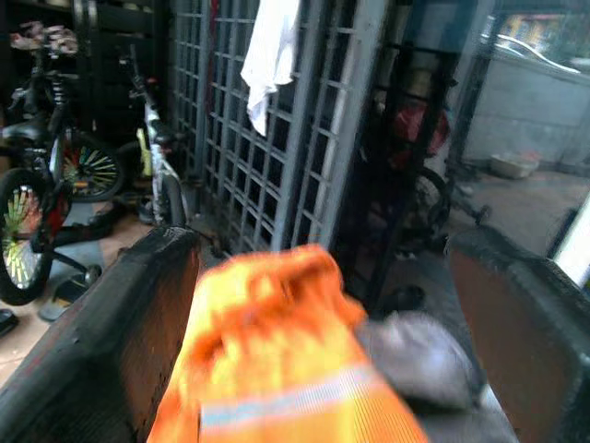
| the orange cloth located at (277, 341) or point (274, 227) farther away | point (274, 227) |
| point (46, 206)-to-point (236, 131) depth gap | 0.9 ft |
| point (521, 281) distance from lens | 0.2 ft |
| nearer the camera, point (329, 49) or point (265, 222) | point (329, 49) |
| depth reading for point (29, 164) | 4.2 ft |
